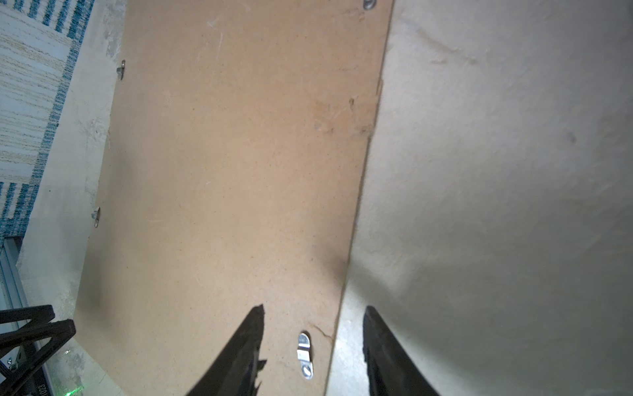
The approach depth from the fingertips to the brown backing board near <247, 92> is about 0.12 m.
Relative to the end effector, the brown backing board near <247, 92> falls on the left.
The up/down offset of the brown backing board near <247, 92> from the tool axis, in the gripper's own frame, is 0.08 m up.
